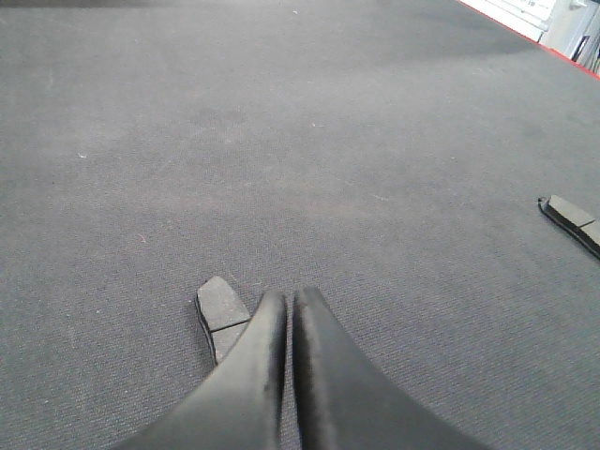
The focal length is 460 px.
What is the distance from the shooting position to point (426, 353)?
0.365 metres

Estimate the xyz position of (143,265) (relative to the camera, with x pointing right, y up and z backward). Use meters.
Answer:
(-0.122, -0.052, -0.393)

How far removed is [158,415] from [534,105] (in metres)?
0.707

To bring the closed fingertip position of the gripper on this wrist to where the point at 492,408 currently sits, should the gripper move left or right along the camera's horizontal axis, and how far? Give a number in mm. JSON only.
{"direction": "right", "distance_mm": 148}

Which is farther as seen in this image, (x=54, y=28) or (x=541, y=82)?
(x=541, y=82)

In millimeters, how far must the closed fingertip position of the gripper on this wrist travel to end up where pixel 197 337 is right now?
249

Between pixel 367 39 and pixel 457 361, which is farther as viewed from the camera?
pixel 367 39

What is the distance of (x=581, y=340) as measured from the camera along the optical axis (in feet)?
1.298

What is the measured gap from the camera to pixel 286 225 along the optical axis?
453mm

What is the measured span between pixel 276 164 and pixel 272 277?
167mm

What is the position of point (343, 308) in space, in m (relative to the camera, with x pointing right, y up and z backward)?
(0.046, -0.087, -0.387)

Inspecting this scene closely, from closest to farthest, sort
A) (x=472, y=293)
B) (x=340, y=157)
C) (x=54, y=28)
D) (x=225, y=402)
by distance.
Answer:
(x=225, y=402) → (x=472, y=293) → (x=340, y=157) → (x=54, y=28)

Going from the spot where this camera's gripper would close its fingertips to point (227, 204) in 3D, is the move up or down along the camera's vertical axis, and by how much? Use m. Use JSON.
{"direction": "up", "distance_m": 0.030}

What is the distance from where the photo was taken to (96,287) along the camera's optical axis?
0.371 meters

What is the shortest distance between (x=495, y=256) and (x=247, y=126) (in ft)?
1.051

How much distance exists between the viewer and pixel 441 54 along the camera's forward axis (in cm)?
85.6

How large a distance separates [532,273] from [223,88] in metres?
0.445

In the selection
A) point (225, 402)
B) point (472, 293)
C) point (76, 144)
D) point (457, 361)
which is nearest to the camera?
point (225, 402)

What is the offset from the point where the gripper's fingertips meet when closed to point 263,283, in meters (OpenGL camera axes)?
(-0.021, -0.038, -0.276)

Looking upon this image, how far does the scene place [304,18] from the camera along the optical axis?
909 millimetres

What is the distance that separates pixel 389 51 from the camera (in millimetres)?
836

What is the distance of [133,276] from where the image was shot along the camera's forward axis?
38.4 cm

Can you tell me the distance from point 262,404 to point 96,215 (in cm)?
40.2

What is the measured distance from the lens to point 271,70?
71.2 centimetres

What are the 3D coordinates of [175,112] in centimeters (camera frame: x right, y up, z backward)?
(-14.2, 11.5, -58.4)

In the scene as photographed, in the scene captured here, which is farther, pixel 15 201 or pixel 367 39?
pixel 367 39

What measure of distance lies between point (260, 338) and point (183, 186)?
1.323ft
